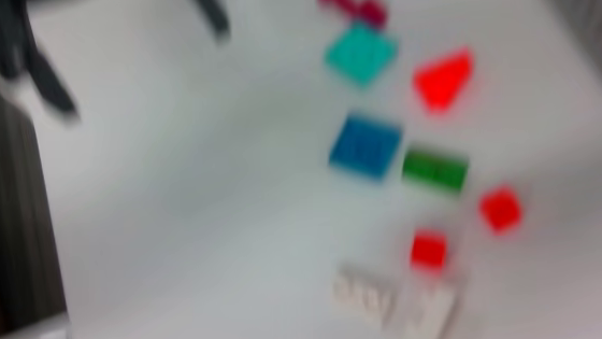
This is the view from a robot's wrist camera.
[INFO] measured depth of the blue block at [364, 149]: 14 inches.
